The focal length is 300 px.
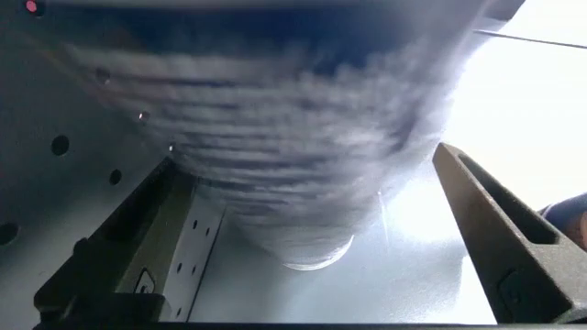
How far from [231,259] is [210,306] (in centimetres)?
3.0

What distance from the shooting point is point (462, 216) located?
103mm

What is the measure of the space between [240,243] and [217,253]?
16 millimetres

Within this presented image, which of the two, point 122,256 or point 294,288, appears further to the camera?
point 294,288

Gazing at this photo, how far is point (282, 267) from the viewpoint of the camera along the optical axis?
0.625ft

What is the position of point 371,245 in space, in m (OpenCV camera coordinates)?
(0.052, 0.050, 0.196)

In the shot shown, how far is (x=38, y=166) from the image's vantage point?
0.236ft

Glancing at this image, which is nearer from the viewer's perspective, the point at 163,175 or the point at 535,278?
the point at 535,278

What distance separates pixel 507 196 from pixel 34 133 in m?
0.129

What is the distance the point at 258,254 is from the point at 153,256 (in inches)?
4.53

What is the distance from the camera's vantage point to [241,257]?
0.634 feet

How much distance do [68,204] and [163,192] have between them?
2.5cm

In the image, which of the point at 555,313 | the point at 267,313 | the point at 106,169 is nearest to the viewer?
the point at 555,313

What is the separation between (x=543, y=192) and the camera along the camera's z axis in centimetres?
21.3

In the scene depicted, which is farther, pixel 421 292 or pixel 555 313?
pixel 421 292

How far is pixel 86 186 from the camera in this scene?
3.46 inches

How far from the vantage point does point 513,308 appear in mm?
80

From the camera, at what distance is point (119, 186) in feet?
0.334

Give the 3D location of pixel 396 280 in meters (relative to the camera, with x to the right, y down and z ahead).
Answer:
(0.065, 0.070, 0.187)

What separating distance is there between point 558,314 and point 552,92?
261 millimetres

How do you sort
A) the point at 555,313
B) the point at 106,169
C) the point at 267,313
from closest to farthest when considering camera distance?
the point at 555,313, the point at 106,169, the point at 267,313

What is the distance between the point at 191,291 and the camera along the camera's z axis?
177mm

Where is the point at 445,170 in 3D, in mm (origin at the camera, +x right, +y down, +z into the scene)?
(58, 1, 114)
